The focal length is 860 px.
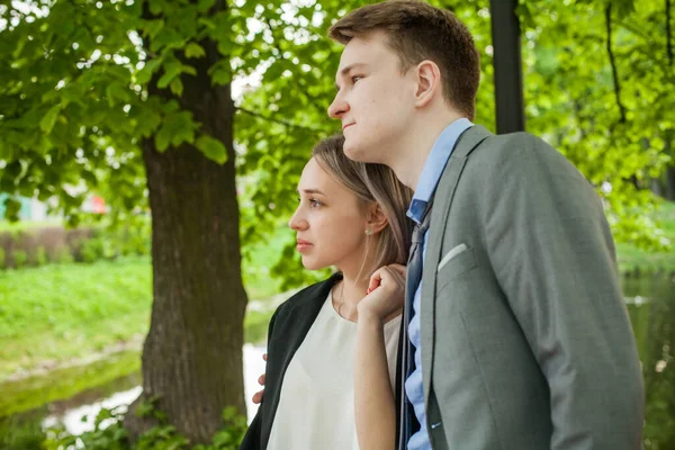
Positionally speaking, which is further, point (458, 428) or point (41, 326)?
point (41, 326)

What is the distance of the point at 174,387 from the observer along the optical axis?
227 inches

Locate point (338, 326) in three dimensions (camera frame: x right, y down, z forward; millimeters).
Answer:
(2, 288, 2424)

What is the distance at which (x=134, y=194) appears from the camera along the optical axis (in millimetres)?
8312

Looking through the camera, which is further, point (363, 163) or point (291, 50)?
point (291, 50)

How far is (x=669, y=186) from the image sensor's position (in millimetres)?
33250

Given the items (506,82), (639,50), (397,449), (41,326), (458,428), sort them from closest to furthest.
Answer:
1. (458,428)
2. (397,449)
3. (506,82)
4. (639,50)
5. (41,326)

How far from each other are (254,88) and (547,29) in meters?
2.95

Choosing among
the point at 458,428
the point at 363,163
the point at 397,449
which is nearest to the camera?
the point at 458,428

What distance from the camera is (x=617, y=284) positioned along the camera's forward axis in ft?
5.08

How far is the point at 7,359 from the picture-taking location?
13.0 meters

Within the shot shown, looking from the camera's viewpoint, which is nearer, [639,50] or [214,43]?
[214,43]

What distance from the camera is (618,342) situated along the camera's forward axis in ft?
4.82

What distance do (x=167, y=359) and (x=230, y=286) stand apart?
0.64 meters

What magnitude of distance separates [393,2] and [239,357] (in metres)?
4.32

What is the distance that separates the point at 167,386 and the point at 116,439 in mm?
479

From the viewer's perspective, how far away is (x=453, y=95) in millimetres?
1929

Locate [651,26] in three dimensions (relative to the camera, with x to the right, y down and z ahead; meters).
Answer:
(3.32, -2.10, 9.06)

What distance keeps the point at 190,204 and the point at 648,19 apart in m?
5.67

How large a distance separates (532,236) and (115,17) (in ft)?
12.7

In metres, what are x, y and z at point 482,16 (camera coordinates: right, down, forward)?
(1.44, -2.07, 8.52)

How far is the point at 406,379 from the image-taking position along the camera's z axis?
73.5 inches

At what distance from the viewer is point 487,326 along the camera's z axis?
5.11 ft
